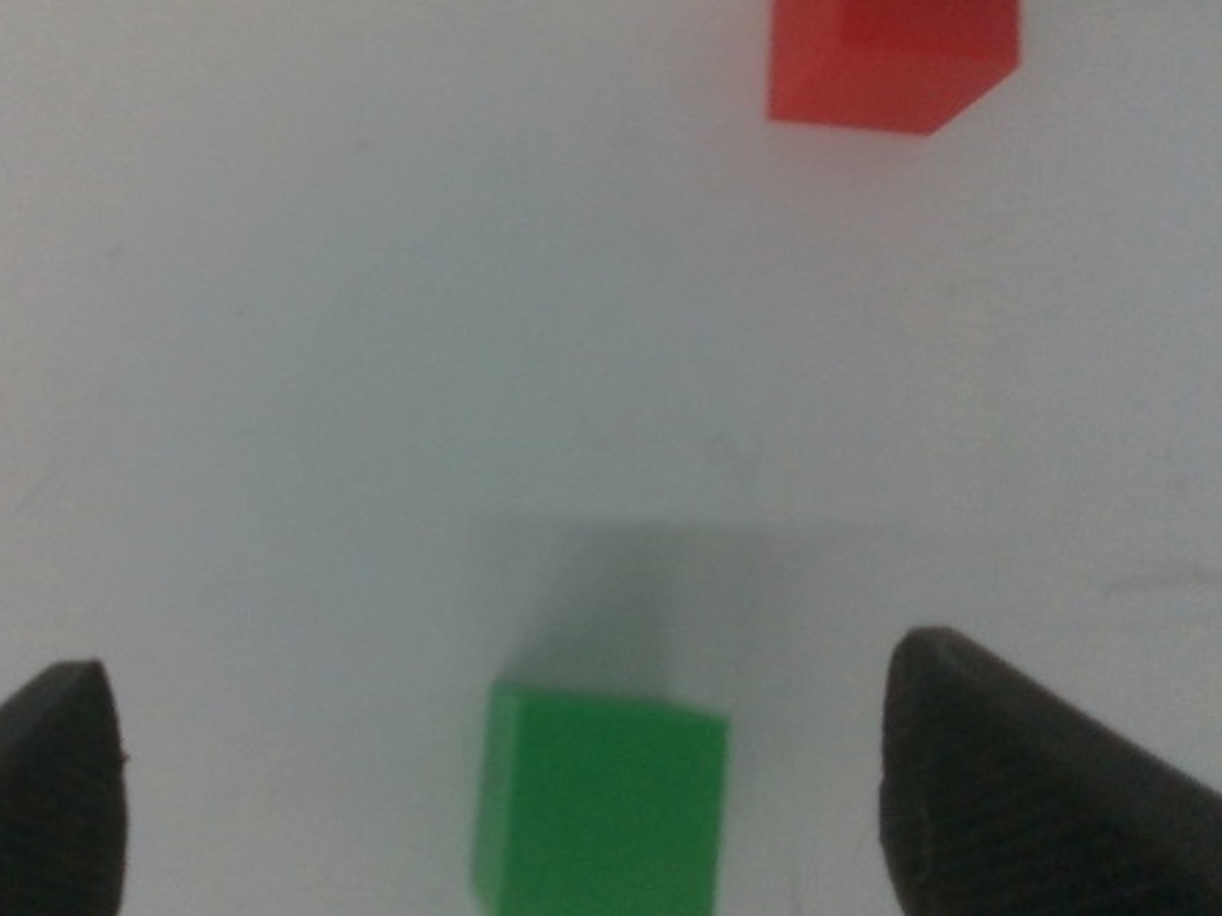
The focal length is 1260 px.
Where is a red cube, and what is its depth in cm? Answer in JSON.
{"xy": [894, 20], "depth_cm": 31.7}
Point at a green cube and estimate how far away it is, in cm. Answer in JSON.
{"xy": [602, 797], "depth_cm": 29.1}
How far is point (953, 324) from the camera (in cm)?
36.5
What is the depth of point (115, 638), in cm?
32.4
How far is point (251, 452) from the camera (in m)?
0.34
